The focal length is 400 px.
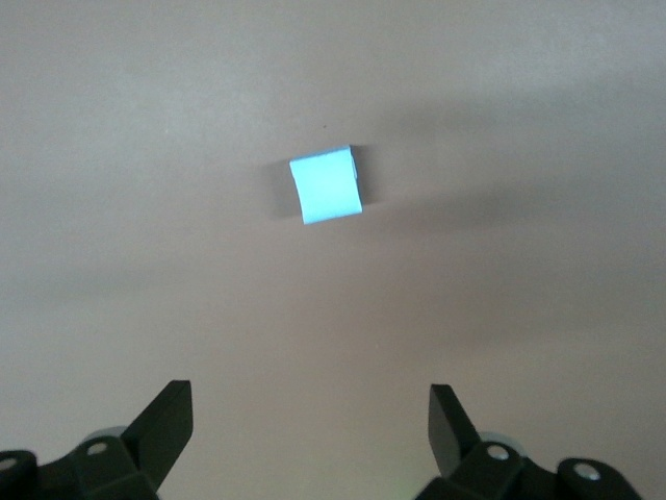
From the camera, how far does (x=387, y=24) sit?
1.287 feet

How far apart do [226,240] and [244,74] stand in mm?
178

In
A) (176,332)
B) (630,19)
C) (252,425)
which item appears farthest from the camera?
(252,425)

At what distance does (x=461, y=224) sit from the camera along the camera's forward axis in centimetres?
45.8

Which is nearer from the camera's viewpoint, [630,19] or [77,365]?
[630,19]

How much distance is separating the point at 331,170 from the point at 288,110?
9.0cm

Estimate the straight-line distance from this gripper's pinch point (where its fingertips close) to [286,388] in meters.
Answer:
0.387

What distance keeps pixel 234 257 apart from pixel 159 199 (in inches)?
4.11

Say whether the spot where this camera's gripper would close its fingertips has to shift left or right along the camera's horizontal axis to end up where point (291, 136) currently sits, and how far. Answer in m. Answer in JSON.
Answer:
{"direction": "left", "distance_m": 0.037}

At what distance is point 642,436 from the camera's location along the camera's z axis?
556 mm

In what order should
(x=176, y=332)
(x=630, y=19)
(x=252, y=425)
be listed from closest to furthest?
1. (x=630, y=19)
2. (x=176, y=332)
3. (x=252, y=425)

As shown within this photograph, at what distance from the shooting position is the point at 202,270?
0.476 meters

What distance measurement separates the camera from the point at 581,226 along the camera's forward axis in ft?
1.506

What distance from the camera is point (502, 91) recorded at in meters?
0.413

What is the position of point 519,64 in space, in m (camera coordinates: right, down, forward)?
(0.185, -0.192, 0.404)

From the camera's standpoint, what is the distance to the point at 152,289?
483 mm

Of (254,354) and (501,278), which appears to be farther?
(254,354)

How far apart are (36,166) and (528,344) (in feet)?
2.008

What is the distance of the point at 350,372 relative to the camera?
522 mm

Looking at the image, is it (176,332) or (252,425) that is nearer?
(176,332)

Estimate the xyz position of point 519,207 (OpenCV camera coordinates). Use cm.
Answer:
(20.7, -5.3, 45.2)

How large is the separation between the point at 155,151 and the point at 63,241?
158 millimetres

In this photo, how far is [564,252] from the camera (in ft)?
1.540

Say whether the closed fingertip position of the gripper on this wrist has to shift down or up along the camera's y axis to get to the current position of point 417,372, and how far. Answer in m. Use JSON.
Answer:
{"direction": "down", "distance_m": 0.090}

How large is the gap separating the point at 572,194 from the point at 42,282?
627 millimetres

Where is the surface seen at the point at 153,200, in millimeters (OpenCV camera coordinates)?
(-204, -60, 449)

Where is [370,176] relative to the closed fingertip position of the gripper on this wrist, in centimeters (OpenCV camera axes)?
(4.8, -14.7, 27.7)
